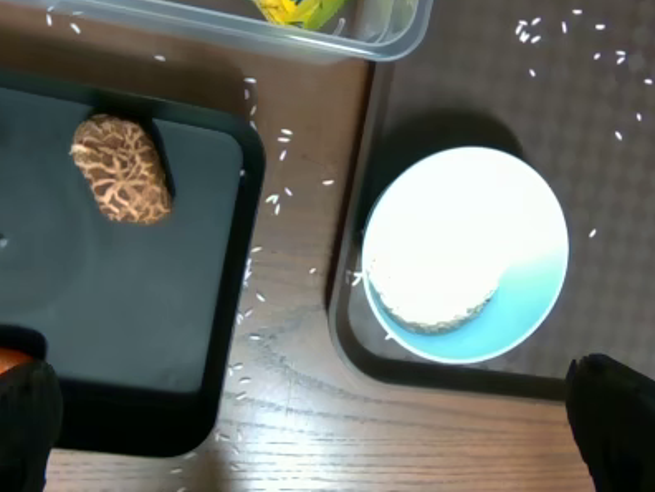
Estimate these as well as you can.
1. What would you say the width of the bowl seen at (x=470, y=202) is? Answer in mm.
116
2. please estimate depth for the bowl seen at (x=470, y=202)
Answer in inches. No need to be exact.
13
